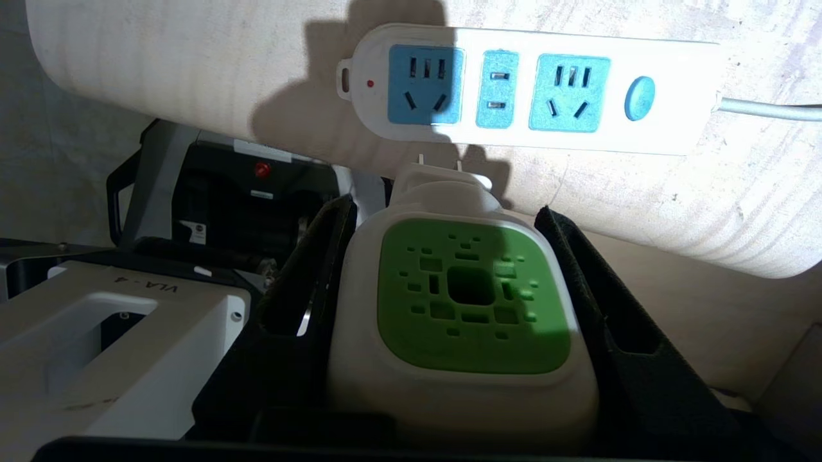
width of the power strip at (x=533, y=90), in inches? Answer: 1.9 inches.
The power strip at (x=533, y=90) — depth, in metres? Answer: 0.184 metres.
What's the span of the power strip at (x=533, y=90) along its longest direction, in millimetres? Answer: 177 millimetres.
